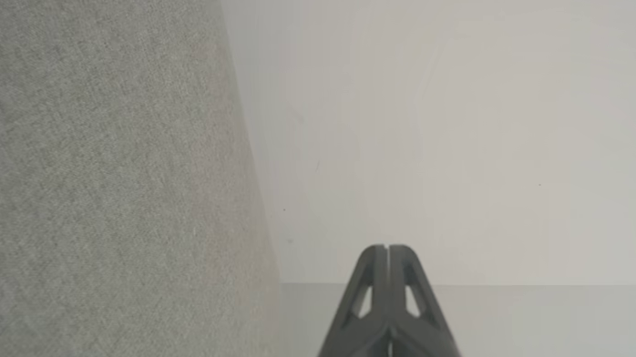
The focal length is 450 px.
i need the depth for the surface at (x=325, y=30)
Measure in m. 0.597 m
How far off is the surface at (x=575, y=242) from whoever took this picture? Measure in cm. 66.3 cm
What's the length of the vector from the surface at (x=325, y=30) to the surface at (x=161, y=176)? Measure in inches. 15.5 in
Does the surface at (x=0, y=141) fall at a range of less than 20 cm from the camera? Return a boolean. True
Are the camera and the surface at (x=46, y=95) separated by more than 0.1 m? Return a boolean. True
